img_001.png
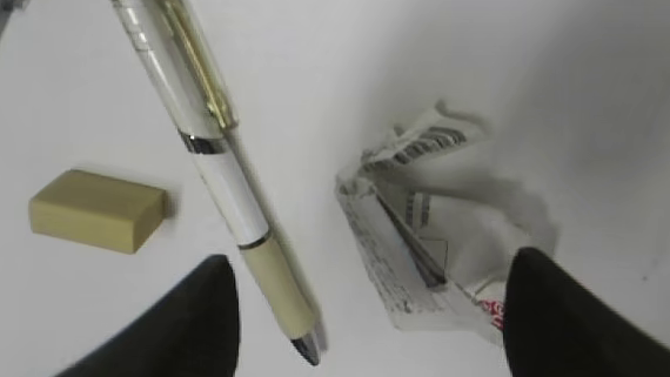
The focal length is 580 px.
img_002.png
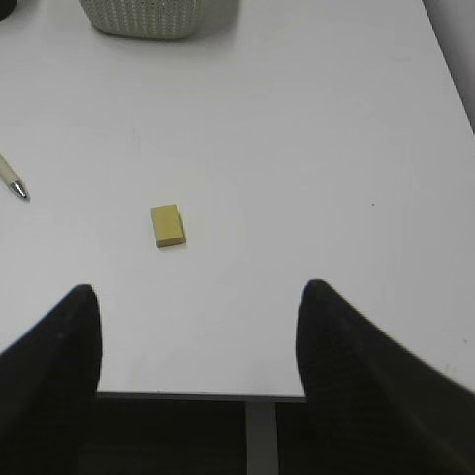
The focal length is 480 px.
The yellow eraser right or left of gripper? left
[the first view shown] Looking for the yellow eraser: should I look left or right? left
